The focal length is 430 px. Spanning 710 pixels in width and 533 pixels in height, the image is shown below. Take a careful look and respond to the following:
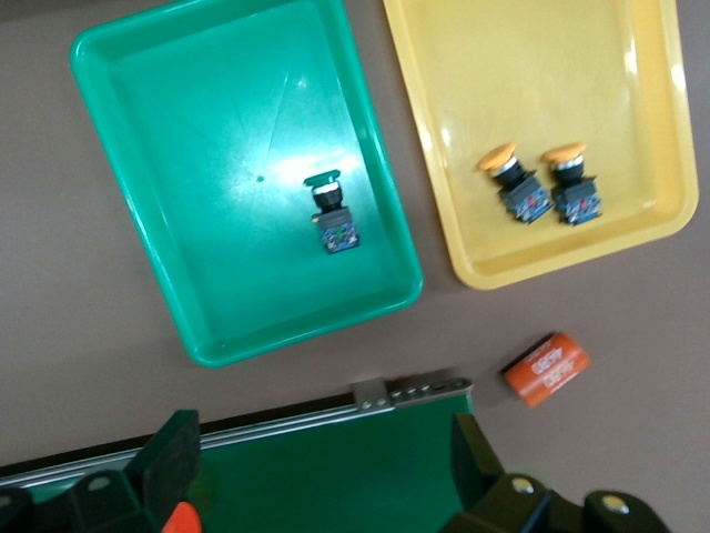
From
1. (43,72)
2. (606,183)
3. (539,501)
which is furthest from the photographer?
(606,183)

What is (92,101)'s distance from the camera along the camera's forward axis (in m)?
0.390

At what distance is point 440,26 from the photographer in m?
0.416

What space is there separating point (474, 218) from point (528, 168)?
0.251 ft

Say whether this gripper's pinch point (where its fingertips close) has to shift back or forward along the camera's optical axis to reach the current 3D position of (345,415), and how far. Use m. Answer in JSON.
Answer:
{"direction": "forward", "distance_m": 0.251}

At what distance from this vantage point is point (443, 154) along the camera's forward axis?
439 mm

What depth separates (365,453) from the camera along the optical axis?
0.418m

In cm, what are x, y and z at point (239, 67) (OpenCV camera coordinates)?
(-11.5, -19.4, 41.2)

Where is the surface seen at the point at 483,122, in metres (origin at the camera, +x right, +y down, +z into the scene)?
(0.128, -0.148, 0.436)

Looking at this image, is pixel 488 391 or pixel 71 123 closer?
pixel 71 123

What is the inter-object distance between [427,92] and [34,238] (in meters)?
0.421

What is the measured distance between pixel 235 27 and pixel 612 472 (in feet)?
2.132

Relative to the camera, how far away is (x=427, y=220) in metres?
0.451

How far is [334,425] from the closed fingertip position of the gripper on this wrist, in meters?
0.264

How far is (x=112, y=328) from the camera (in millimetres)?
449

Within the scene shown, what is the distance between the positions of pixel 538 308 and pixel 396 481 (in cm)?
23.9

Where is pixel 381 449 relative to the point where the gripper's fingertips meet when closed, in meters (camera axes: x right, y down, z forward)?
(0.034, 0.117, 0.255)

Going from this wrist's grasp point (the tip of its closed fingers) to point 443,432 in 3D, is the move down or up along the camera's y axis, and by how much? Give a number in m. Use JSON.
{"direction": "down", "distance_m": 0.102}

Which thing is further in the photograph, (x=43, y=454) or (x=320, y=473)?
(x=43, y=454)

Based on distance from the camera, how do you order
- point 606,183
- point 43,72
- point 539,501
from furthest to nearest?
point 606,183 > point 43,72 > point 539,501

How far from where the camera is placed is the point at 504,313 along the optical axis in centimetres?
47.4

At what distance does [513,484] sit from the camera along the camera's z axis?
10.4 centimetres

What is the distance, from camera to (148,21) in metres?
0.379

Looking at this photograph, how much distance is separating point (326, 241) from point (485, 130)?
19.8 centimetres

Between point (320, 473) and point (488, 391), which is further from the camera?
point (488, 391)

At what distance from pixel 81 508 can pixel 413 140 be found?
403 millimetres

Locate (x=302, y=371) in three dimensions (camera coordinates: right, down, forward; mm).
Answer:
(-61, 113, 470)
